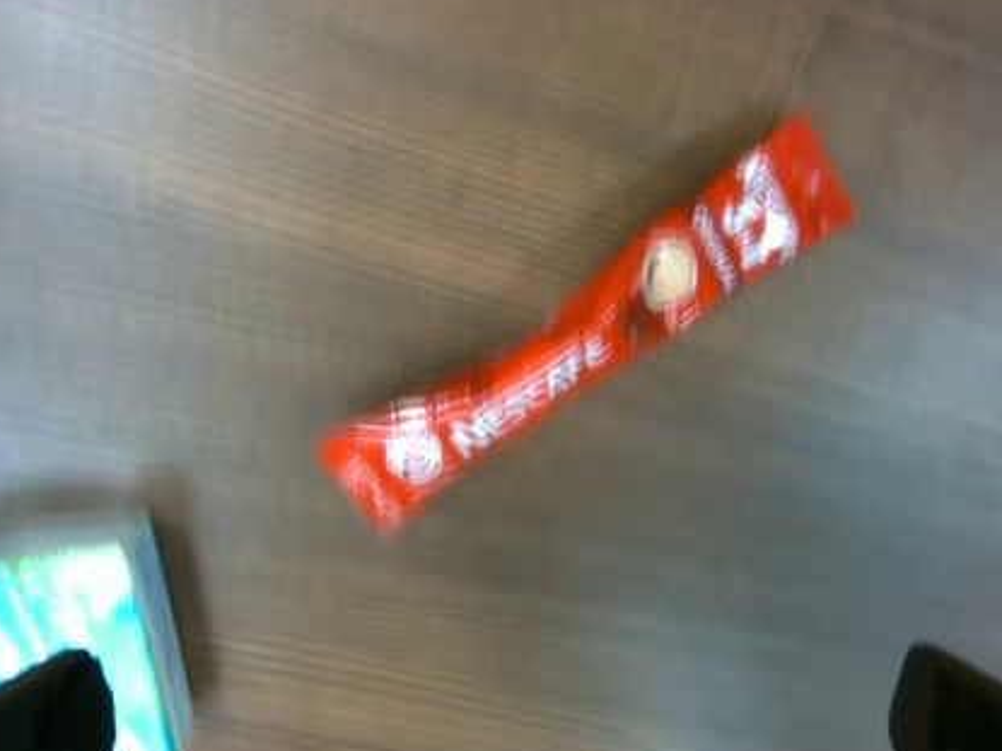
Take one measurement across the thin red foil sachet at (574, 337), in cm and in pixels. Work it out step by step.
Physical span ≈ 15.3 cm
Opposite edges: (349, 492), (829, 164)
Span in the image = √((829 - 349)² + (492 - 164)²) = 581 px
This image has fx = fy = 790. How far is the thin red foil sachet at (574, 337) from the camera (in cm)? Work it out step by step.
Distance from the camera = focal length · physical span / span in the image = 790 · 15.3 / 581 = 20.8 cm
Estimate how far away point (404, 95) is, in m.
0.193
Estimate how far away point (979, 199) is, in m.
0.220
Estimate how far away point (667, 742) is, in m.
0.274
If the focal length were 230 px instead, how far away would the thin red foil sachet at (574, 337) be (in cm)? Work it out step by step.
Distance from the camera = focal length · physical span / span in the image = 230 · 15.3 / 581 = 6.1 cm
